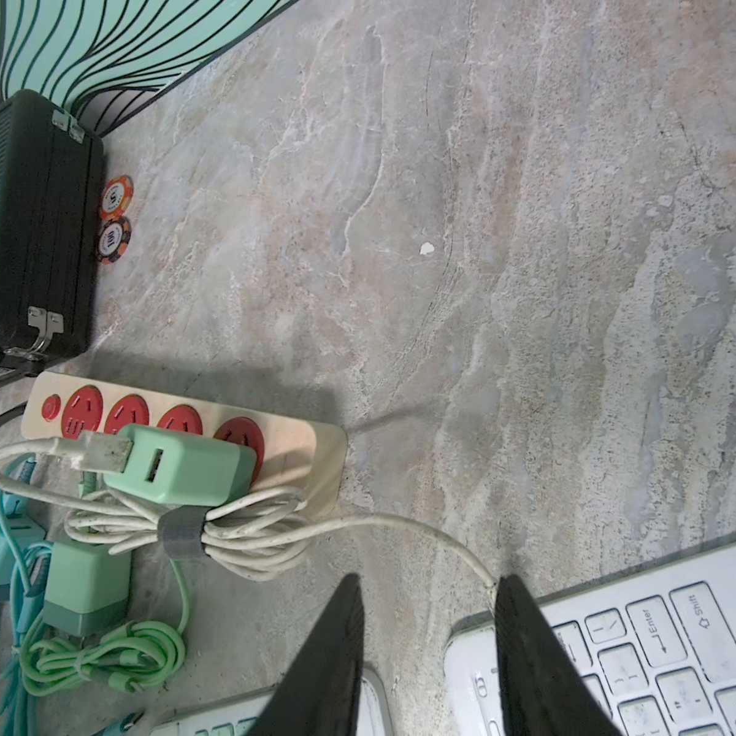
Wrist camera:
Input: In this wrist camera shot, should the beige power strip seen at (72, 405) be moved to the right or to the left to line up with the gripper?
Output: right
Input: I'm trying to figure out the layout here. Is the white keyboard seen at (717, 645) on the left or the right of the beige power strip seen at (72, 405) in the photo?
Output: right
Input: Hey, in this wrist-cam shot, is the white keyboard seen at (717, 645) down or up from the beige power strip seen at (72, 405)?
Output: down
